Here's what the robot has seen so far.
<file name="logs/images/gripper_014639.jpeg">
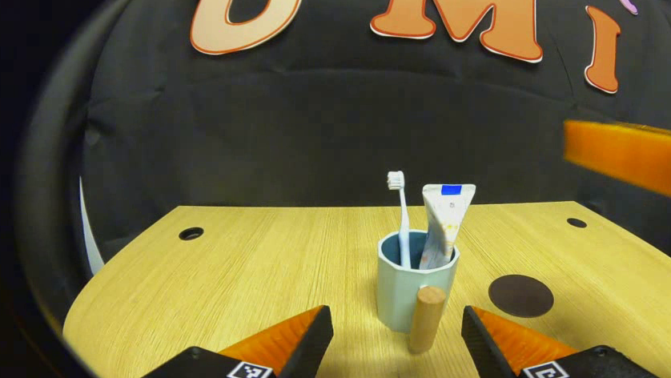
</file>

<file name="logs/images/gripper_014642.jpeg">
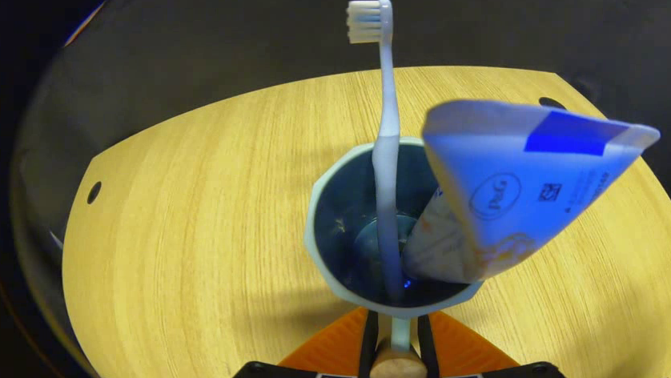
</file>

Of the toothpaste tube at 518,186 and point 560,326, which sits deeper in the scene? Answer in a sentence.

Point 560,326 is farther.

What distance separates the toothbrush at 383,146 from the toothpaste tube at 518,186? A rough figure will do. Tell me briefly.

Straight line: 8 centimeters.

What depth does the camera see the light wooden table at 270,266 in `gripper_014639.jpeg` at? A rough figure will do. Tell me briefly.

39 centimeters from the camera.

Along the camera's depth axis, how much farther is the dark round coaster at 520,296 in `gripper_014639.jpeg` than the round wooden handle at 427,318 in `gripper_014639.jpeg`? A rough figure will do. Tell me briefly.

8 centimeters, approximately.

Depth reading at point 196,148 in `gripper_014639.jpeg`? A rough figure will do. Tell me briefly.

Depth: 55 centimeters.

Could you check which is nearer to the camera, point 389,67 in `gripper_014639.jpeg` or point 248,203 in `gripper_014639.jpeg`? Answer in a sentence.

Point 389,67 in `gripper_014639.jpeg` is nearer.

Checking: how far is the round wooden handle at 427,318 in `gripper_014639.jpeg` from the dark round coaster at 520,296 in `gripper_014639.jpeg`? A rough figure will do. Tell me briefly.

Around 20 centimeters, point to point.

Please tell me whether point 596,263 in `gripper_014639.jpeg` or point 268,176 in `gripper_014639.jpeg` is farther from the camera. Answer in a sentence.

Point 268,176 in `gripper_014639.jpeg` is the more distant one.

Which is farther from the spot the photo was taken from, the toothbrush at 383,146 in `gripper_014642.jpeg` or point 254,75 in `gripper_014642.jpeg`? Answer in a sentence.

It's point 254,75 in `gripper_014642.jpeg`.

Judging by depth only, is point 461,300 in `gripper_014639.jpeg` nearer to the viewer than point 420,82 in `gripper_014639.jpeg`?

yep

